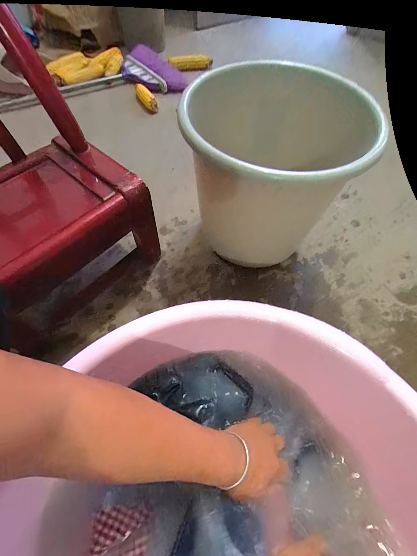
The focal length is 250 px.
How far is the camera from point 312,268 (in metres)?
0.654

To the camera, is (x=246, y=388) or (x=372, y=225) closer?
(x=246, y=388)

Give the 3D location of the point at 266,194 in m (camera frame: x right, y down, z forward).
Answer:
(0.093, -0.134, 0.400)

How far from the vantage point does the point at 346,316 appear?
0.594m

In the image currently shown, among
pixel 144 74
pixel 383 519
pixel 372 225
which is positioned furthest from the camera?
pixel 144 74

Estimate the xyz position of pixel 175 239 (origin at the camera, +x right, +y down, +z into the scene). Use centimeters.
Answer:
(-9.3, -10.8, 69.8)

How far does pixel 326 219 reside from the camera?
724 millimetres

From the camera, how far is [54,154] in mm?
480

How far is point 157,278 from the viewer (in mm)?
620

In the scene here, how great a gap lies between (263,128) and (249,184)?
1.297 ft

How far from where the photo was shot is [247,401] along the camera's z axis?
0.402 meters

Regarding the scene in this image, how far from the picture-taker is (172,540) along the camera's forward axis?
31.9 cm

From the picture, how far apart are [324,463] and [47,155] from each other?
73.4cm

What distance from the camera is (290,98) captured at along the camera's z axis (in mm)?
636

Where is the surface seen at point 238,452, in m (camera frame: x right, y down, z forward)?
(0.037, 0.218, 0.310)

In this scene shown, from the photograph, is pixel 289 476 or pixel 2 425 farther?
pixel 289 476

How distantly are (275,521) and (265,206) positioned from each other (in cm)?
45.8

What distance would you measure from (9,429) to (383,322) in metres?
0.686

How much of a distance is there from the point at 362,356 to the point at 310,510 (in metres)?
0.237

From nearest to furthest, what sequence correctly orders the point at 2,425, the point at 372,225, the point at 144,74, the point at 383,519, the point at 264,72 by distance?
1. the point at 2,425
2. the point at 383,519
3. the point at 264,72
4. the point at 372,225
5. the point at 144,74

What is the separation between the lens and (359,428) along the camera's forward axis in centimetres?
39.7

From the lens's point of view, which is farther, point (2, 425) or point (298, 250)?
point (298, 250)

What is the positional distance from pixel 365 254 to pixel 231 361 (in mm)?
519
